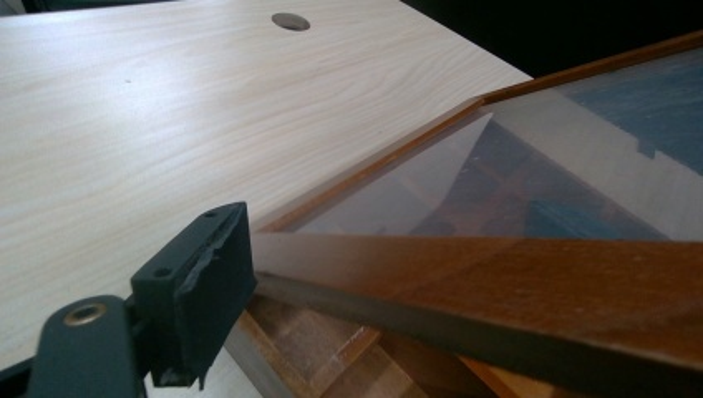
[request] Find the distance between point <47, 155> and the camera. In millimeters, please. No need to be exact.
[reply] 242 millimetres.
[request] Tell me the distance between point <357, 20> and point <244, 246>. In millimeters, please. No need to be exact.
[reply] 503 millimetres.
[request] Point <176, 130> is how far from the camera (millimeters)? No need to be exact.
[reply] 286 millimetres.
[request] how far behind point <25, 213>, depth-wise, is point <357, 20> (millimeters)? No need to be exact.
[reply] 302 millimetres.
